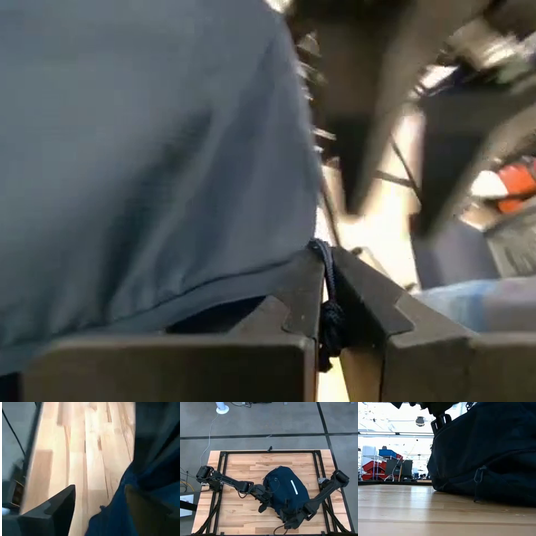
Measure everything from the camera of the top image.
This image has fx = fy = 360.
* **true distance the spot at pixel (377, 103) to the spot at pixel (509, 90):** 7.3 centimeters
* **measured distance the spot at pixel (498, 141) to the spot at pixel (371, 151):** 6.7 centimeters
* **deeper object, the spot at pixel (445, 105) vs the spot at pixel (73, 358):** The spot at pixel (445, 105)
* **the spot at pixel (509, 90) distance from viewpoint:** 13.7 centimeters
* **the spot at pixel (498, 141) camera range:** 13.8 centimeters
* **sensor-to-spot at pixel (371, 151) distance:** 11.0 centimeters
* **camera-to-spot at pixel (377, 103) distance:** 10.7 centimeters
